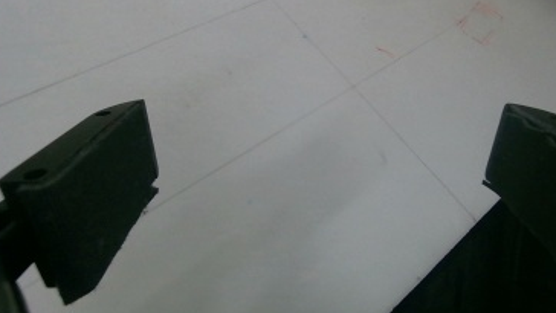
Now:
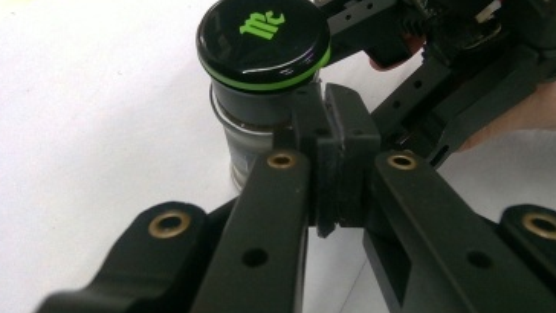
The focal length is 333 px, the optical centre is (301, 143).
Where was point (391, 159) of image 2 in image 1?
moved
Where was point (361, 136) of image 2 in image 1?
moved
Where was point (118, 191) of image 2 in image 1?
out of view
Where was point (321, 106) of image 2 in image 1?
moved
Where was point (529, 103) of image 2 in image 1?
out of view
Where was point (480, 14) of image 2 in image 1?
out of view
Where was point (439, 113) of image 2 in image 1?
moved
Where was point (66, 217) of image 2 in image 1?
out of view
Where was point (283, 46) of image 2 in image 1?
moved
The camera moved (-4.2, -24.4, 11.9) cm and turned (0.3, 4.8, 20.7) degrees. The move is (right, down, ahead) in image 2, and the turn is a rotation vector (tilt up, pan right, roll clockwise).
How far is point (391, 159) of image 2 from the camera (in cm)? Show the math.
Same point in image 1: it moved, so can't triangulate
Depth by eye ≈ 7.8 cm
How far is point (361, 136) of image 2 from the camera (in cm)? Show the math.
Same point in image 1: it moved, so can't triangulate
Depth by eye ≈ 8.1 cm
